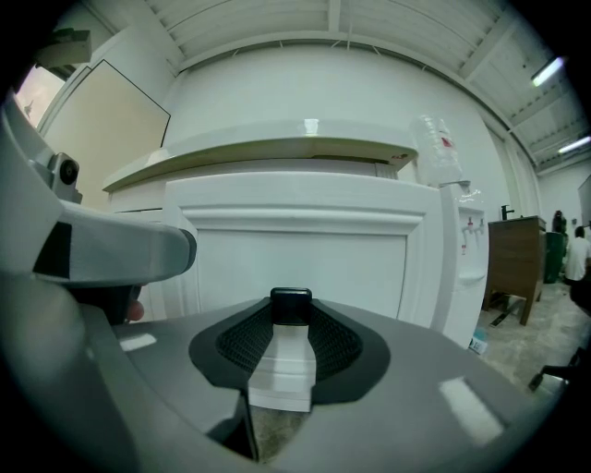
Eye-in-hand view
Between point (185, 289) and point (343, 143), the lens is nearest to point (185, 289).
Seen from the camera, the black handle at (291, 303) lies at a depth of 104 millimetres.
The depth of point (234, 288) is 118 millimetres.
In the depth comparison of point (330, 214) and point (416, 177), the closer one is point (330, 214).
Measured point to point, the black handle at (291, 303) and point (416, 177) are 1002 millimetres apart.
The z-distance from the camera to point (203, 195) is 114 millimetres.
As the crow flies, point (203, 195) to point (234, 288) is 91 millimetres.
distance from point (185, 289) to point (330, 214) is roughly 156 millimetres
